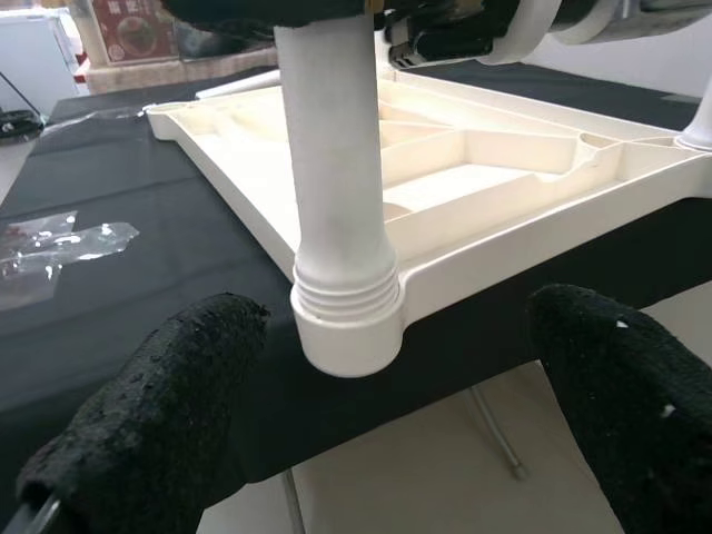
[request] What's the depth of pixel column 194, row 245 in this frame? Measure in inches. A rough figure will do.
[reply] 14 in
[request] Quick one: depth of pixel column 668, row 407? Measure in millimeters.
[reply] 61 mm
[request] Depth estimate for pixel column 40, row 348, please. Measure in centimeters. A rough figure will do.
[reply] 26 cm
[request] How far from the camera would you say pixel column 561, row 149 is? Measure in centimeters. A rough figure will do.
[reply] 36 cm
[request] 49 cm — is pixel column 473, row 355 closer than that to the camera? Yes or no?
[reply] yes
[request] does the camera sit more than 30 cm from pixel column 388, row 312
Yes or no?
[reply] no
